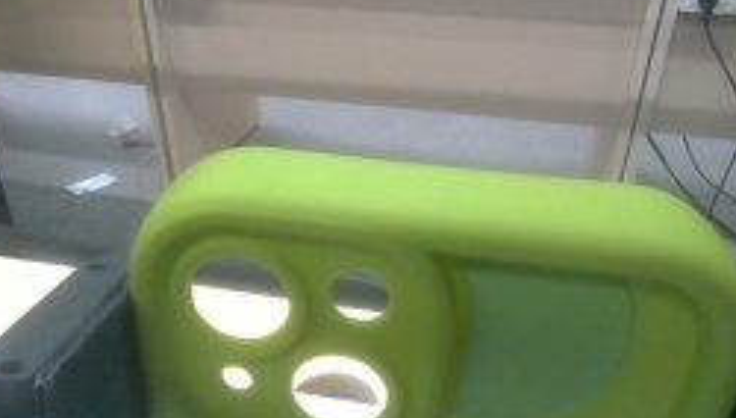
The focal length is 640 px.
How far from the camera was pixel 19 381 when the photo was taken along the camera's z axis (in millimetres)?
62

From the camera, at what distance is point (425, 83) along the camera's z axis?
1.57 meters

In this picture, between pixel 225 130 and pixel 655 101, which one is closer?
pixel 655 101

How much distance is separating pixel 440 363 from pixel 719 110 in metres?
1.57

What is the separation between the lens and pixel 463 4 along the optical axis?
1453mm

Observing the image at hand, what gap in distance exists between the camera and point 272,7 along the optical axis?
1.53m

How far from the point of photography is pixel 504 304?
77 mm

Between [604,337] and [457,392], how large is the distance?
0.063ft

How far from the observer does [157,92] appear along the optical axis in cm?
169.4

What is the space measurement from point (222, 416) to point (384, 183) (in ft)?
0.13

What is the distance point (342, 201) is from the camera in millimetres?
74

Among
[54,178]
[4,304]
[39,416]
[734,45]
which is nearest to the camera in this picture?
[39,416]

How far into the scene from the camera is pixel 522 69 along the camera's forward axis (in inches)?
59.45

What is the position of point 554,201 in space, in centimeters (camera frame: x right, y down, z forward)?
(2.2, -0.1, 7.7)

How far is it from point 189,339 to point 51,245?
1734 mm

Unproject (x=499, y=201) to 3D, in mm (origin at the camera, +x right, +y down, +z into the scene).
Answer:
(15, -1, 76)

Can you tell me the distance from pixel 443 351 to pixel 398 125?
82.29 inches

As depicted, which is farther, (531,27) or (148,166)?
(148,166)

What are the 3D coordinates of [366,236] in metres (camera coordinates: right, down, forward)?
(0.000, 0.003, 0.073)

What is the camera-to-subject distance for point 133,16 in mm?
1595

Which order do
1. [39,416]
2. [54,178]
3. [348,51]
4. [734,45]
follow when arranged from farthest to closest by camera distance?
[54,178] > [348,51] > [734,45] > [39,416]

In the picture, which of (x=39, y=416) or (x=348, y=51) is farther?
(x=348, y=51)

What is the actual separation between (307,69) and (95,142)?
98.4cm
